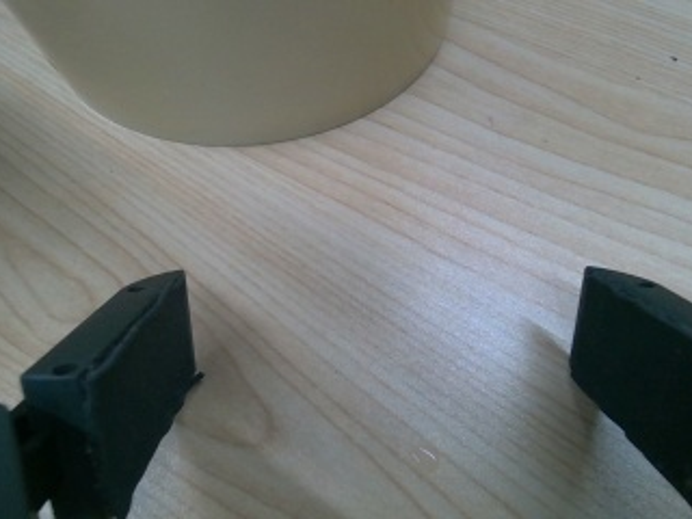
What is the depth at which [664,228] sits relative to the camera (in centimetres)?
11.9

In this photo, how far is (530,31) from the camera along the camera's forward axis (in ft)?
0.510

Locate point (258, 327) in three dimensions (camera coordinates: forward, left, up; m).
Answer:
(0.106, 0.020, -0.015)

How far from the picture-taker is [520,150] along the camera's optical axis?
0.131 meters

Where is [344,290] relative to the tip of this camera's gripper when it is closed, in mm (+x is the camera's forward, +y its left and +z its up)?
(-2, 8, 1)

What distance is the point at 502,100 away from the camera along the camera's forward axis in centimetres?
14.0

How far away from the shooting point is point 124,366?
61 millimetres

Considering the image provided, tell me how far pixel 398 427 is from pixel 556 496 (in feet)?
0.106

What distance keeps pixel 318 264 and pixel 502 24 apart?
4.25 inches

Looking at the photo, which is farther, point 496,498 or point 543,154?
point 543,154

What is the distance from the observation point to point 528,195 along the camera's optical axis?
0.406 feet

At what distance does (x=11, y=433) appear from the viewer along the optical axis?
0.050 meters

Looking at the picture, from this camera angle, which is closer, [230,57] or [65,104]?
[230,57]

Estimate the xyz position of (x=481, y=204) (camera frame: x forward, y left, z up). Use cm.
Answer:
(12.2, -3.5, 1.4)

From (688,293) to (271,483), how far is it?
0.340 ft

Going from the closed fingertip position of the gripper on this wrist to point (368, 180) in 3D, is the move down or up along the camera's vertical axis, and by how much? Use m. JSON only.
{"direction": "up", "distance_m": 0.030}

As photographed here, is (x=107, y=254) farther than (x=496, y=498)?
Yes

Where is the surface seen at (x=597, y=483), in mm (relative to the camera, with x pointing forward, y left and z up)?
(91, -49, -43)

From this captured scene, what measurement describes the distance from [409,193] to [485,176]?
0.022 meters

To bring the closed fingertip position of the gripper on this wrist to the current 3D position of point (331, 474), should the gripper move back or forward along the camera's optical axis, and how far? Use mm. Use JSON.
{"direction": "back", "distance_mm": 21}

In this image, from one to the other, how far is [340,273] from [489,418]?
0.045 meters

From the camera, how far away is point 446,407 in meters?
0.098

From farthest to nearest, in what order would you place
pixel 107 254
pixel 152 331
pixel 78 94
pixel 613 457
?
1. pixel 78 94
2. pixel 107 254
3. pixel 613 457
4. pixel 152 331

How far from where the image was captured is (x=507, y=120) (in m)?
0.136

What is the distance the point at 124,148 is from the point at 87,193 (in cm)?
1.7

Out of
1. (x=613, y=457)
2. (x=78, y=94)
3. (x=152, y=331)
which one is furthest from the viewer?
(x=78, y=94)

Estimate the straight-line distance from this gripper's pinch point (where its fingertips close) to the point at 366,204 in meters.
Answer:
0.025
